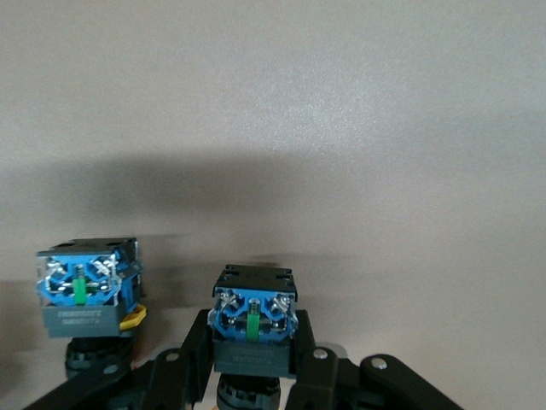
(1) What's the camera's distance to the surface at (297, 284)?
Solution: 0.178 m.
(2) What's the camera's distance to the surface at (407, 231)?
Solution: 0.176 m.
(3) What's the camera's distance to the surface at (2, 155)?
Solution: 0.159 m.
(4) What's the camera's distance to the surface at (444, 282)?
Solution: 0.182 m.
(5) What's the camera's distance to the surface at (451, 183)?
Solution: 0.173 m.
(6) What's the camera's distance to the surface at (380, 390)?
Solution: 0.099 m.
